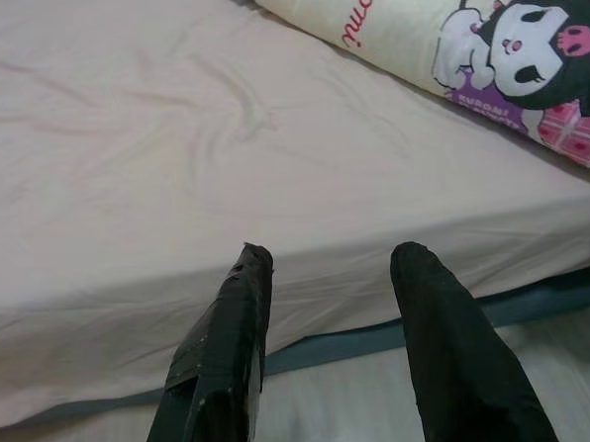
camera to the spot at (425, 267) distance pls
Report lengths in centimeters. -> 9.1 centimetres.
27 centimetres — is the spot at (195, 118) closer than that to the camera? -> No.
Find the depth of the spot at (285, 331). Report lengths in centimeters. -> 48.8 centimetres.
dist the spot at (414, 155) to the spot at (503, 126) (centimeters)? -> 11.4 centimetres.
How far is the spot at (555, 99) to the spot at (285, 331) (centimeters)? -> 38.0 centimetres.
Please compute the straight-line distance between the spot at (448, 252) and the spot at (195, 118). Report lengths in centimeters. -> 34.4 centimetres.
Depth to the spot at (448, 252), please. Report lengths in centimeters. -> 43.2 centimetres.
